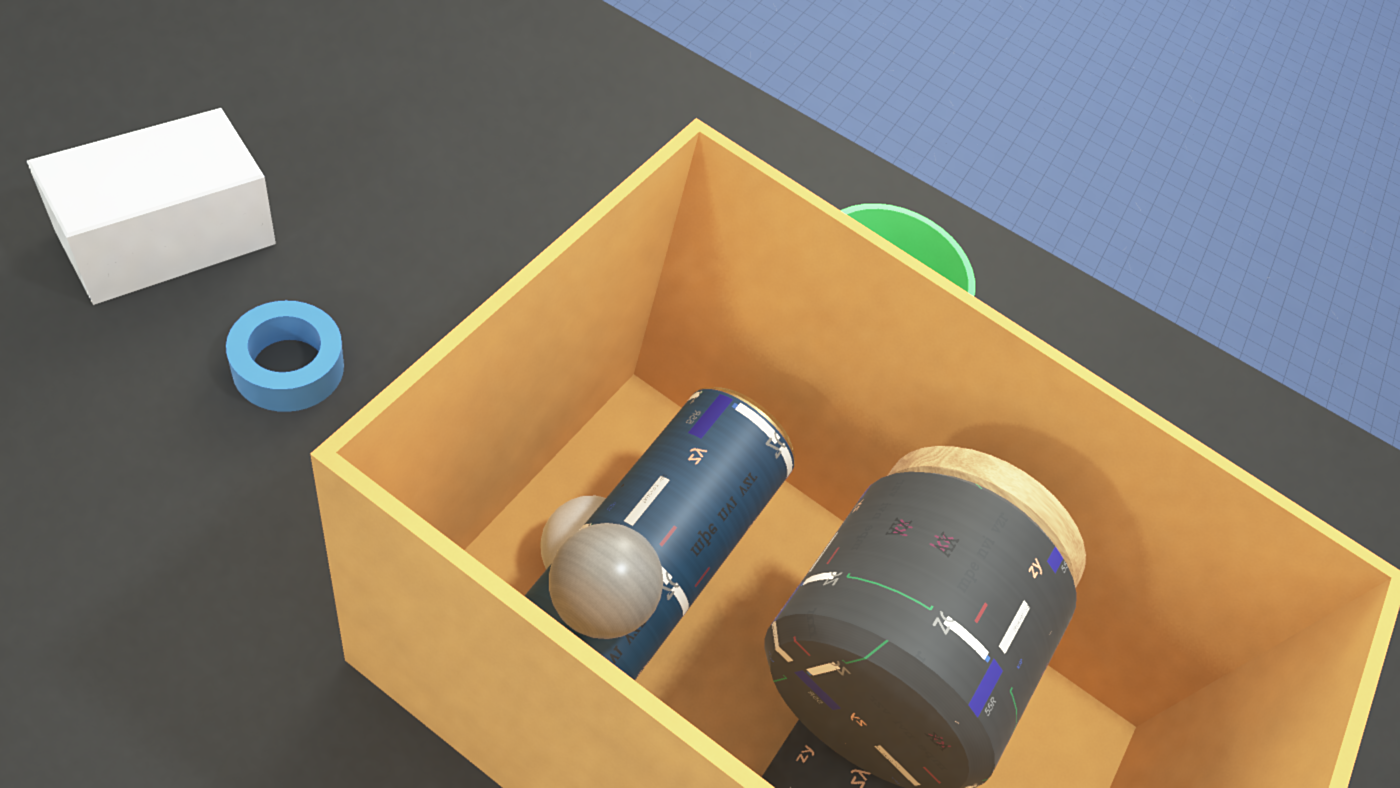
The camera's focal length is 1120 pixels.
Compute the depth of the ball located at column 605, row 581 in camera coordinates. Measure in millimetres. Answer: 371
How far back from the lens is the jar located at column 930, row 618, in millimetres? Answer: 349
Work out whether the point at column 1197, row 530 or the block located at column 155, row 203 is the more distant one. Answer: block located at column 155, row 203
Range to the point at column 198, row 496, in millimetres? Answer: 487
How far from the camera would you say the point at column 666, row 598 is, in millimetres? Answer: 419
